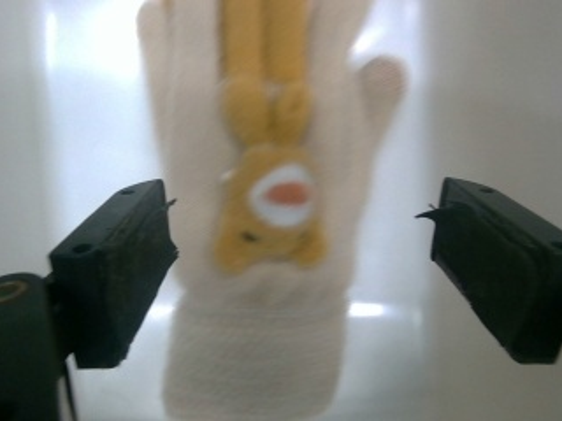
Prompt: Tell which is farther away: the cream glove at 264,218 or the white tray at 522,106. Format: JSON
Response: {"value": "white tray"}

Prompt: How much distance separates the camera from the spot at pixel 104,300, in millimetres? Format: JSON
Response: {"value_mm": 72}

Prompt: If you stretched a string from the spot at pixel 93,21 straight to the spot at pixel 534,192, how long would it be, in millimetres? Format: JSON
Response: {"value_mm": 243}

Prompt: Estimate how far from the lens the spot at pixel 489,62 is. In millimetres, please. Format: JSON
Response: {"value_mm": 203}

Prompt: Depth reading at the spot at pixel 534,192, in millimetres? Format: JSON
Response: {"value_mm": 208}

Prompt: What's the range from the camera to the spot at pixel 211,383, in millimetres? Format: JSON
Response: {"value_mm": 144}

